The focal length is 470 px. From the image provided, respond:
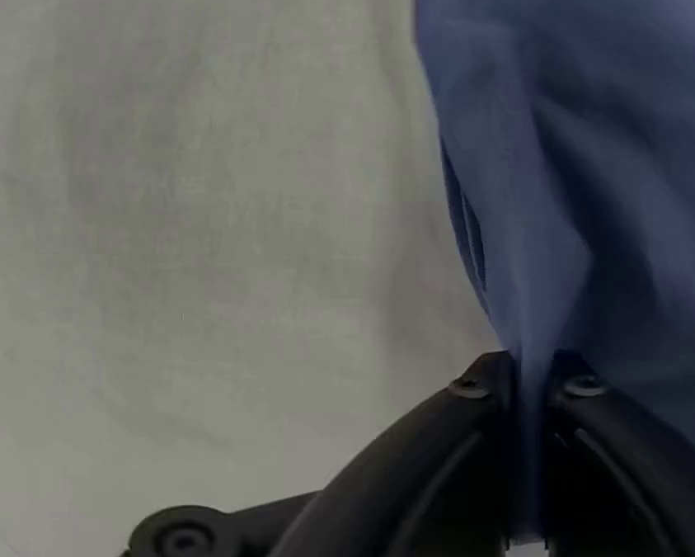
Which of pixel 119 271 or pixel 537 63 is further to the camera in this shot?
pixel 119 271

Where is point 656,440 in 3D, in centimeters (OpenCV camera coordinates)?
(4.8, 3.1, 6.6)

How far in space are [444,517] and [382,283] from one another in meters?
0.073

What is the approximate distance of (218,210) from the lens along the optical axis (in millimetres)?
166

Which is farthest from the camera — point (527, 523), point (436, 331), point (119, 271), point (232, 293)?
point (119, 271)

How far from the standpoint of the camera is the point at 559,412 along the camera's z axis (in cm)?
8.2

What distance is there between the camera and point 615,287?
0.107 metres

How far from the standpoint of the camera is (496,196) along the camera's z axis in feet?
0.370

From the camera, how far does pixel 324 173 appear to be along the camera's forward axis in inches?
5.83

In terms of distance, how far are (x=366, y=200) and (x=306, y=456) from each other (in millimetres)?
80

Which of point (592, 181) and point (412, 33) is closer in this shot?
point (592, 181)

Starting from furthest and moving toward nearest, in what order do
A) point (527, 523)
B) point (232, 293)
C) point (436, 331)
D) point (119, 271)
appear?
point (119, 271), point (232, 293), point (436, 331), point (527, 523)

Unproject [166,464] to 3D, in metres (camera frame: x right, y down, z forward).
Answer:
(-0.072, 0.071, 0.169)

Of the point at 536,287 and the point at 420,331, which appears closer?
the point at 536,287

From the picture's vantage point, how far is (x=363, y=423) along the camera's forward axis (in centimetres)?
13.5

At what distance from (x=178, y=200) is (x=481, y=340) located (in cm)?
12.1

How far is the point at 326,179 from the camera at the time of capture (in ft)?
0.484

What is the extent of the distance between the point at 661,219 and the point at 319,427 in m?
0.113

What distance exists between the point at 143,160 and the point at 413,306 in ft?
0.431

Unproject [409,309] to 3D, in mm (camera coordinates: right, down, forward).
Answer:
(17, 9, 132)

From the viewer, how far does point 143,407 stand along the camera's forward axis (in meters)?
0.175

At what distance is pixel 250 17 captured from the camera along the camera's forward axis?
174 millimetres

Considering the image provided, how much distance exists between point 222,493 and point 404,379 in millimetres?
81
